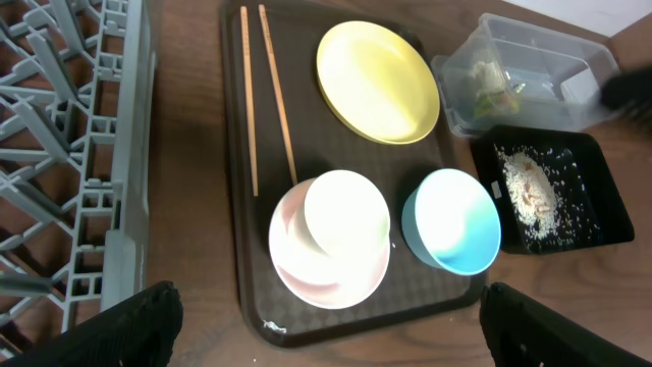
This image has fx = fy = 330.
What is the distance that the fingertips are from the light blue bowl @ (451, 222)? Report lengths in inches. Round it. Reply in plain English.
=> Around 14 inches to the light blue bowl.
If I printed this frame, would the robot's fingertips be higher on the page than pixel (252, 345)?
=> Yes.
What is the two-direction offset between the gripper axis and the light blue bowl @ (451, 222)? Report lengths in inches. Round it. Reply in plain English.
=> Move 6 inches to the right and 6 inches down.
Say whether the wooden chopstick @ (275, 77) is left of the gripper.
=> yes
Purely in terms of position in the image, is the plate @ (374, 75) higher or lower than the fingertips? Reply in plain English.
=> In the image, the plate @ (374, 75) appears higher than the fingertips.
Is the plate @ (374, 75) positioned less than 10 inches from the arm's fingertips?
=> no
